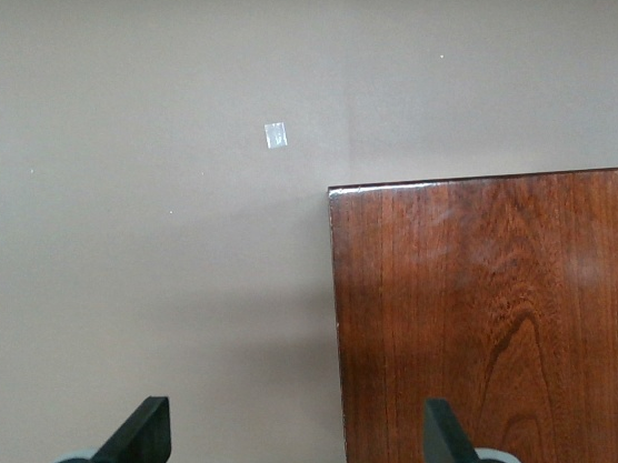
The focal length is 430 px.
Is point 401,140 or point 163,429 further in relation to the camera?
point 401,140

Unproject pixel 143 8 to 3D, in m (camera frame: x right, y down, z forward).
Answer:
(-0.202, -0.273, 0.540)

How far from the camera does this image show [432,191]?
0.338m

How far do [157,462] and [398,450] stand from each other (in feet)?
0.888

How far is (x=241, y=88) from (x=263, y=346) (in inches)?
13.08

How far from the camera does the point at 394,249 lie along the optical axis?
1.124 ft

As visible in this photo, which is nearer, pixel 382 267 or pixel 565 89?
pixel 382 267

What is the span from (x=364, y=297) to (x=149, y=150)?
356 mm

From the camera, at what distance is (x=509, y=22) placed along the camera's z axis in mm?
528

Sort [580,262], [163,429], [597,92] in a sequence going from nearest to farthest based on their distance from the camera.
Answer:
[163,429] → [580,262] → [597,92]

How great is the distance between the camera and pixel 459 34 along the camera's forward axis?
1.742 ft

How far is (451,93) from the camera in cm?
53.6

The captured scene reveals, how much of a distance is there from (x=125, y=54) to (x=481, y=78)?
44.4 centimetres

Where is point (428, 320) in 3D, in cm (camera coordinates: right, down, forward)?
(9.8, 7.3, 34.6)

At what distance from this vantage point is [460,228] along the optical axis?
1.114 feet

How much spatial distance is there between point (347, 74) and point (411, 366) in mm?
362

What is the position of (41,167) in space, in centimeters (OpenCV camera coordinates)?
(-33.9, -8.2, 55.8)

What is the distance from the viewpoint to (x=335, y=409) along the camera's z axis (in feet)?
1.863

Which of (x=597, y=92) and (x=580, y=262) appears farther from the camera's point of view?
(x=597, y=92)

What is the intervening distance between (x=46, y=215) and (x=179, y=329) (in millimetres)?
224

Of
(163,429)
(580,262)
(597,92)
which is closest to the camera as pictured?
(163,429)

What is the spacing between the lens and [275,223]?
55.4cm

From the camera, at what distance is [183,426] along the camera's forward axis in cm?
57.7
